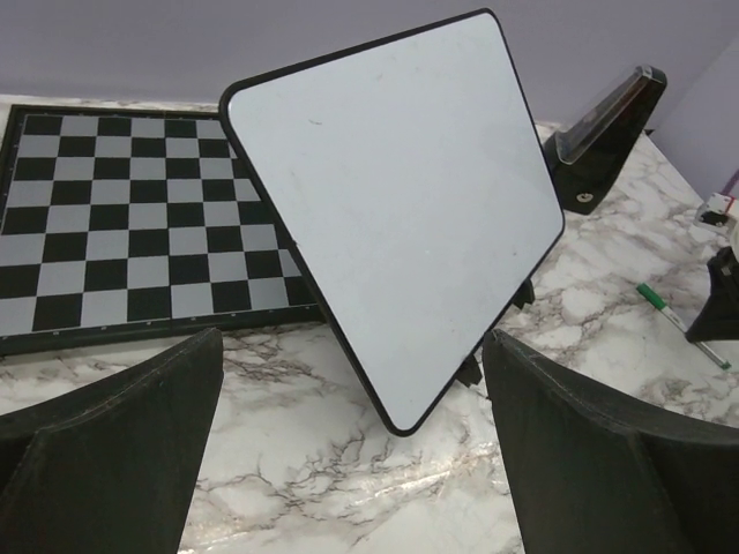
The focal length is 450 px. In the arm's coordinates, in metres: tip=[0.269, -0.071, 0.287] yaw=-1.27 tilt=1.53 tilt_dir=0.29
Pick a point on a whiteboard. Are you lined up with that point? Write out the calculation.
Whiteboard: at (390, 150)
Where the gripper would land if lowered vertically: (285, 508)
Offset right in the image ≈ 0.047 m
Offset up in the image ≈ 0.251 m
Image right, in the arm's axes = (cos(yaw), sin(yaw)) = (cos(-1.27), sin(-1.27)) = (0.296, -0.955)
Image up, in the arm's axes = (-sin(yaw), cos(yaw)) = (0.955, 0.296)
Move = offset right · image right + offset up · image up = 0.047 · (0.296, -0.955) + 0.251 · (0.955, 0.296) = (0.254, 0.029) m
New position = tip + move = (0.269, -0.071) + (0.254, 0.029) = (0.523, -0.042) m
Distance to move = √(0.254² + 0.029²) = 0.256 m
Lined up (within 0.02 m)? 0.256 ≥ 0.02, so no
